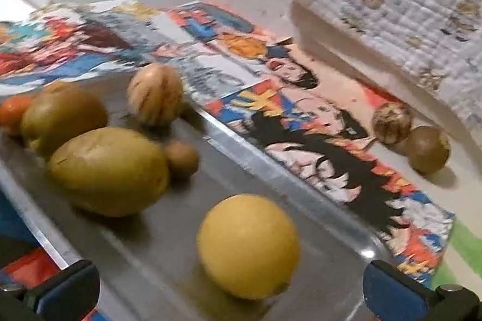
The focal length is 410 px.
The true width of the yellow fruit at <246, 241> is 2.2 inches.
The direct distance between the yellow fruit at <246, 241> and the metal tray at <158, 293> works out to 2.3 inches.
The image puts the yellow fruit at <246, 241> at a depth of 8.2 inches.
